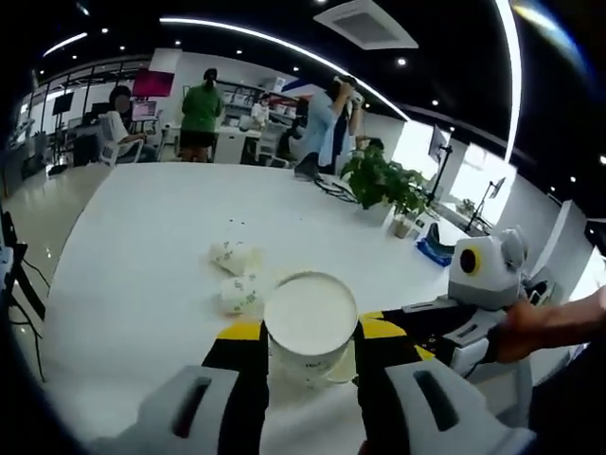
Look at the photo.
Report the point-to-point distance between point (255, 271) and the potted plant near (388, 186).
Roughly 590 millimetres.
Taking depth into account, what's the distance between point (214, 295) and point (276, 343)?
Roughly 267 millimetres.
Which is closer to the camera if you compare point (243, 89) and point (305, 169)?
Point (305, 169).
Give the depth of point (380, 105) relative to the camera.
Roughly 5120 millimetres.
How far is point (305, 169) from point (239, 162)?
Roughly 1915 millimetres.
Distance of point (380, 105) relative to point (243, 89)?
Roughly 4037 millimetres.
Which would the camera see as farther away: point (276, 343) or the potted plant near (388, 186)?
The potted plant near (388, 186).
